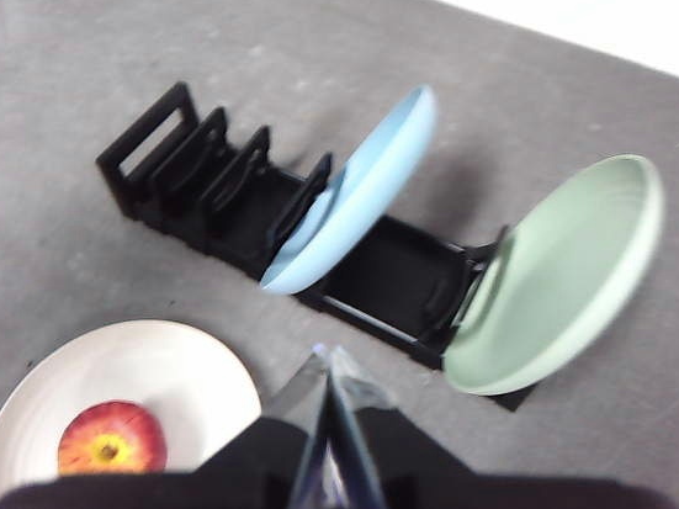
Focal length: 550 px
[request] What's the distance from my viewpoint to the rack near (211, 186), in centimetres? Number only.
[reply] 46.8
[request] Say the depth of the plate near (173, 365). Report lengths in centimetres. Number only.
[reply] 45.0
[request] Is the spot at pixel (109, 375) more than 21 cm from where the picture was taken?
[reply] yes
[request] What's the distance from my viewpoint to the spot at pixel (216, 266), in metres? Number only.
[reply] 0.518
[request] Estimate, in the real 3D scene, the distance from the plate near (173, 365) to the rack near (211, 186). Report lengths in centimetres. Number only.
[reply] 15.1
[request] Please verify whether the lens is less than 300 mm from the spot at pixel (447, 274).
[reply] no
